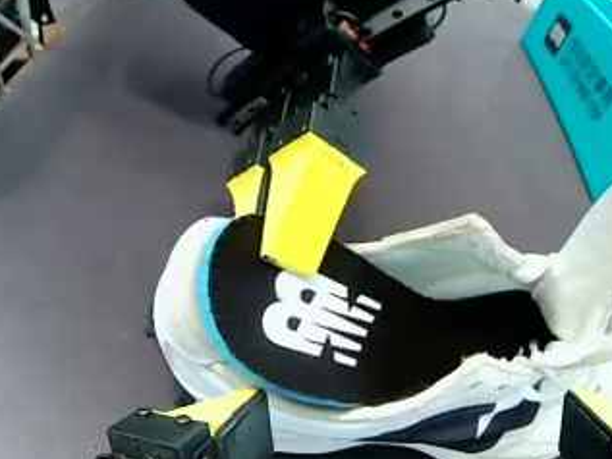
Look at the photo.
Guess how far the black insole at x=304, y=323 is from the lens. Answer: 133 mm
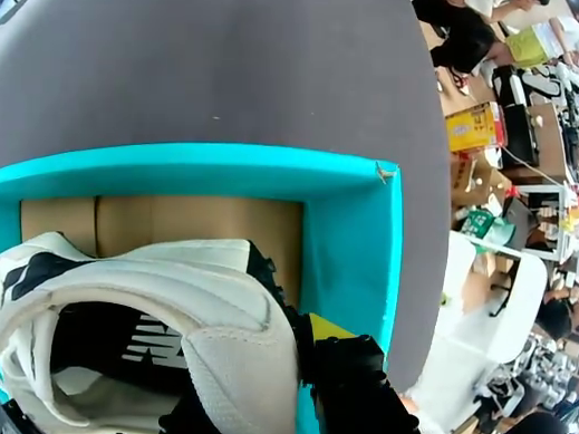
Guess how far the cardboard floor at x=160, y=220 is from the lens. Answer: 196 mm
